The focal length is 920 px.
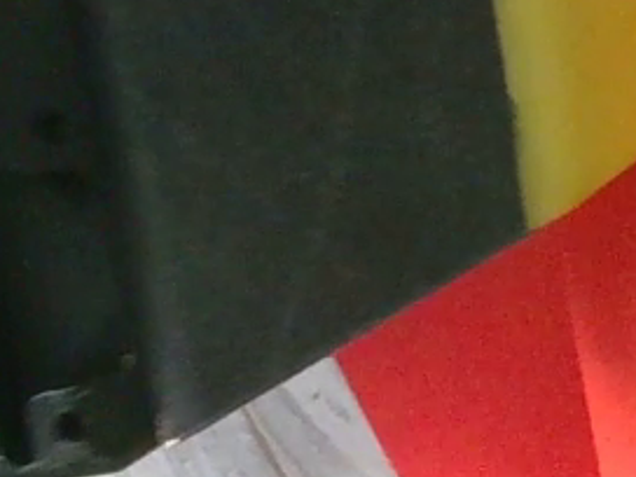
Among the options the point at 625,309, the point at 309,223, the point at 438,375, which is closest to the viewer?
the point at 309,223

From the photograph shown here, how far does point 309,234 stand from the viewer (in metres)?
0.07

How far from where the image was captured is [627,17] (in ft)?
0.26

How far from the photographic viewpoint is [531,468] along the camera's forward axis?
0.12 metres

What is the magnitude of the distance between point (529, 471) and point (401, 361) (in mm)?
27

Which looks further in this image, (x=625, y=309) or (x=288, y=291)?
(x=625, y=309)

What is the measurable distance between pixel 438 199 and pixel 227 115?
0.02 metres

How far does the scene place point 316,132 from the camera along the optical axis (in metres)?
0.07

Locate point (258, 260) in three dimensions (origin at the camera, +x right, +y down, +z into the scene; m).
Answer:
(-0.005, 0.002, 0.072)

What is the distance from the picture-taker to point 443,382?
0.13 m

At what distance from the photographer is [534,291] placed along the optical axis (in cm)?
12.0

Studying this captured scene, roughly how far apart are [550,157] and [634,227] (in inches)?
1.56

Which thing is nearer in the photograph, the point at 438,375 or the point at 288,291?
the point at 288,291

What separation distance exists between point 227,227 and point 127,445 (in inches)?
0.86

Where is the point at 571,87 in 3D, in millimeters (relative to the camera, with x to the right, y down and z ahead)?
(20, -12, 72)

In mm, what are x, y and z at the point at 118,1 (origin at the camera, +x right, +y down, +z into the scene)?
(-14, -17, 70)

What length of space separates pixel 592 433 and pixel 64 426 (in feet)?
0.23

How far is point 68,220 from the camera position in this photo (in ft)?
0.26

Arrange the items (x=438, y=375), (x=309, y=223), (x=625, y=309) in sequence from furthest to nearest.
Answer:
(x=438, y=375), (x=625, y=309), (x=309, y=223)

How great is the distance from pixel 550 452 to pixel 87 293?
70 mm

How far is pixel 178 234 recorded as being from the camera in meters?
0.07

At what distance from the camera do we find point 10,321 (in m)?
0.08
